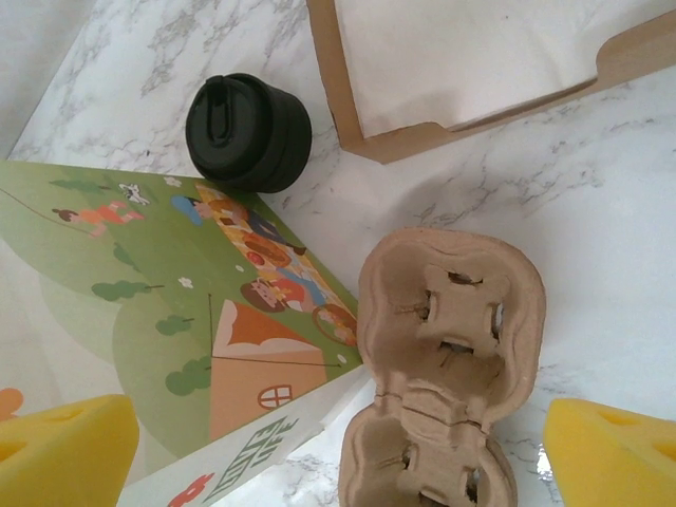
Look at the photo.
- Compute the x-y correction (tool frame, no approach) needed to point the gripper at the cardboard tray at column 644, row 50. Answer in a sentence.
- Translate 13.8 cm right and 7.9 cm up.
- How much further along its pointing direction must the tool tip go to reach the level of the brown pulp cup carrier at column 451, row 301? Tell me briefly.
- Close to 16.6 cm.
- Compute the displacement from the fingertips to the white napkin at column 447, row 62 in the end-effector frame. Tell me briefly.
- Estimate: 6.6 cm right, 7.4 cm up and 21.9 cm forward.
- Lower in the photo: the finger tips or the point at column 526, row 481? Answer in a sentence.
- In the photo, the point at column 526, row 481 appears lower than the finger tips.
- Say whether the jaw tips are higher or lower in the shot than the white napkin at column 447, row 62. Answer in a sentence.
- The jaw tips are lower in the shot.
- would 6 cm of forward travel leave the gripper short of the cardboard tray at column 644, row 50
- Yes
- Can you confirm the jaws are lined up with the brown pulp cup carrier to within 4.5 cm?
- No
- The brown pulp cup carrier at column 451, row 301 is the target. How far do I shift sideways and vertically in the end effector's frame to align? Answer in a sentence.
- In gripper coordinates, pointing the fingers straight at the brown pulp cup carrier at column 451, row 301 calls for a shift of 7.2 cm right and 6.8 cm down.
